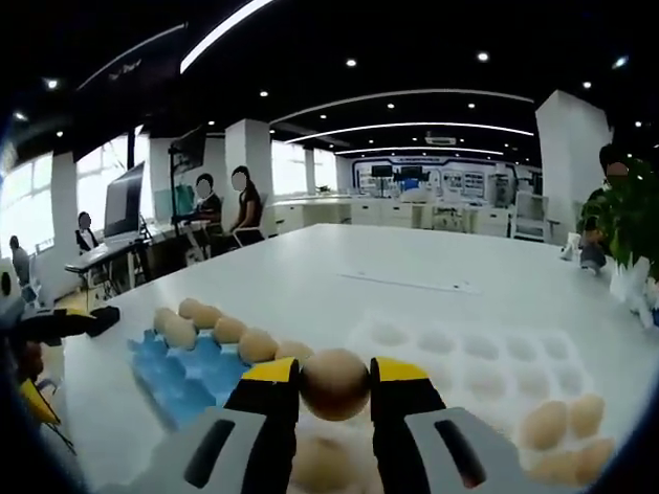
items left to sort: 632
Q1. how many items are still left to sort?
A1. 632 items

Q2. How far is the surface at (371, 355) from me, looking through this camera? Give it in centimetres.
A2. 19.0

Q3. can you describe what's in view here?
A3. a gripper with yellow tips is holding a brown egg over a white table, with a blue tray and a white tray nearby and more eggs around. behind it is a big office or lab space with people sitting at desks on the left, bright windows and a dark ceiling with strip lights. there's a green plant over on the right.

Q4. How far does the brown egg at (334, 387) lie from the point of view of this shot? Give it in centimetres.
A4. 8.8

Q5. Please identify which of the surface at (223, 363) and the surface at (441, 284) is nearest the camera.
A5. surface at (223, 363)

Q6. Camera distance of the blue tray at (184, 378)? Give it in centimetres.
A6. 14.2

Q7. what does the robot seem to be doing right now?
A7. it looks like it's moving eggs between the trays.

